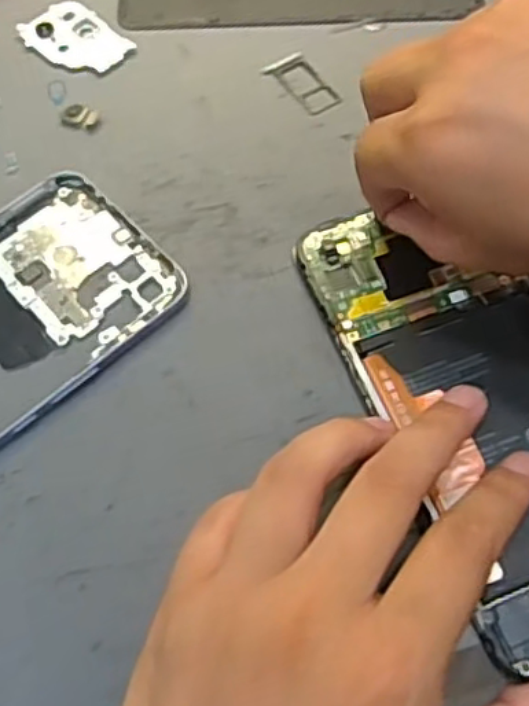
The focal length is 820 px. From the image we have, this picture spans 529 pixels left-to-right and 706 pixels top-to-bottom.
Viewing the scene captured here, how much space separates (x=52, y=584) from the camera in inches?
9.52

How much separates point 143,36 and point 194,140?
61 mm

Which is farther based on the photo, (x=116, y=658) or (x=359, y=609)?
(x=116, y=658)

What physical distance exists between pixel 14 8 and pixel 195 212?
14.0cm

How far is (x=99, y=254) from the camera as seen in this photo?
294mm

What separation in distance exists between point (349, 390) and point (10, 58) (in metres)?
0.205

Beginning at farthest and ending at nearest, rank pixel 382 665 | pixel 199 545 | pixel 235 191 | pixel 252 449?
pixel 235 191, pixel 252 449, pixel 199 545, pixel 382 665

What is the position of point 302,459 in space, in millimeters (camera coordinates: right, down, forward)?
(10, 29, 222)

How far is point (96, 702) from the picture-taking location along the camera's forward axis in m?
0.228

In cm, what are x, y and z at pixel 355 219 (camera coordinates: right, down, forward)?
(3.3, -4.8, 29.3)

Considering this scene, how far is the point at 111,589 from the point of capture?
24.1 cm

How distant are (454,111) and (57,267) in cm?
15.4

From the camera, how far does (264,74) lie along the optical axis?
0.336 meters

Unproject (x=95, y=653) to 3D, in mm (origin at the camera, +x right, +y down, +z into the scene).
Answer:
(-48, 85, 234)

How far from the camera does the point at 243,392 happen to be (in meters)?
0.268

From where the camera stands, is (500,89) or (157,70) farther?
(157,70)

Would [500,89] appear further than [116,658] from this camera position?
No

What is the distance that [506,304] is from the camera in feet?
0.896

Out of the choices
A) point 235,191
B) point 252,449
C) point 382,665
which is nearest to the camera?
point 382,665

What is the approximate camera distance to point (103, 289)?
0.287 metres

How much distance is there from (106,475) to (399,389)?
0.313 feet

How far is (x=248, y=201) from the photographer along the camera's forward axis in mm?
305

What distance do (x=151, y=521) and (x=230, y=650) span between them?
5.8 centimetres
